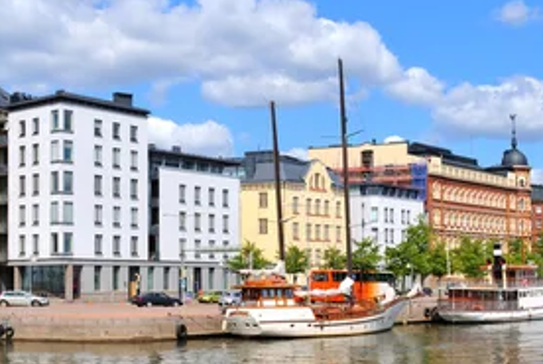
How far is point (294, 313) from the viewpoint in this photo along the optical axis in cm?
7680

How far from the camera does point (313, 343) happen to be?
245ft

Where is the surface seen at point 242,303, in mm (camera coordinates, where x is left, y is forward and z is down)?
(1932, 77600, 8269)

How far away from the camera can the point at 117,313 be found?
260ft

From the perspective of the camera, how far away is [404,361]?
61443 millimetres

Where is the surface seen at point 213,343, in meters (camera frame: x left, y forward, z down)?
(3.66, 72.19, 10.18)

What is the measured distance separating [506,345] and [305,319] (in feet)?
43.5

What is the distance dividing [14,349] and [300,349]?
55.3 ft

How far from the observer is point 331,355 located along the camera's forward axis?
6488 centimetres

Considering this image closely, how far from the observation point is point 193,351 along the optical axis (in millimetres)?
65304

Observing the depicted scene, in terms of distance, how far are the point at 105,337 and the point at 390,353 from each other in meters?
17.2

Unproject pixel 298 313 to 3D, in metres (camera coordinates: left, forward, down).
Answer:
(-1.78, 76.99, 8.86)

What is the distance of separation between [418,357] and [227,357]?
35.6ft

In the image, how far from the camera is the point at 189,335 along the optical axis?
73.9m

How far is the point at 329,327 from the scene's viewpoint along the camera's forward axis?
7896 cm

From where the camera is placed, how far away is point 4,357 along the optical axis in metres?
61.0
